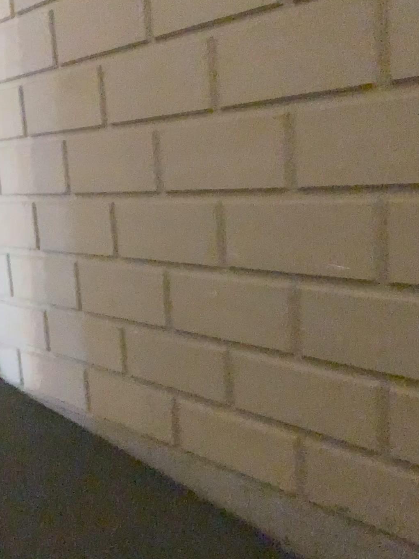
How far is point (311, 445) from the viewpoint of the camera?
2.26 meters

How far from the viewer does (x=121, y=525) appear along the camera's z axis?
2477mm

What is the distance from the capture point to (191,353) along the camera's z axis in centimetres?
264

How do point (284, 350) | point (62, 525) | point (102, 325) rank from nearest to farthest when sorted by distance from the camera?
point (284, 350) → point (62, 525) → point (102, 325)

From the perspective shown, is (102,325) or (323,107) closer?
(323,107)

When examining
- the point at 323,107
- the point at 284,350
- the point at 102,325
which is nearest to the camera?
the point at 323,107

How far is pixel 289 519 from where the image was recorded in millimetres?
2368

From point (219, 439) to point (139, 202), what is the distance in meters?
1.02

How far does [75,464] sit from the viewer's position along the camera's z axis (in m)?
2.93

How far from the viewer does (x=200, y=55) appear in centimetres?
234

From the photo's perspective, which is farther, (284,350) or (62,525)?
(62,525)

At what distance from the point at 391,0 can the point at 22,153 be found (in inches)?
84.4

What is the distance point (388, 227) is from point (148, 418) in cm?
151

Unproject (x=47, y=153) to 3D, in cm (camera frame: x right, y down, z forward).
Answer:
(-79, -62, 319)

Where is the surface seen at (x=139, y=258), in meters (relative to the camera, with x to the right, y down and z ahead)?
(-0.30, -0.09, 2.78)

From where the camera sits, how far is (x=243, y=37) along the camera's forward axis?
218 cm

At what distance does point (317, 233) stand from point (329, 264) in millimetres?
106

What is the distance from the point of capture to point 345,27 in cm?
190

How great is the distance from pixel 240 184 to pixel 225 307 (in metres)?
0.47

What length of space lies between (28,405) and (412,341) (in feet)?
7.66

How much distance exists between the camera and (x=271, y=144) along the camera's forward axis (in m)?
2.17

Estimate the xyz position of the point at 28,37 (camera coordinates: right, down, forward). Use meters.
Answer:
(-0.87, -1.17, 3.15)
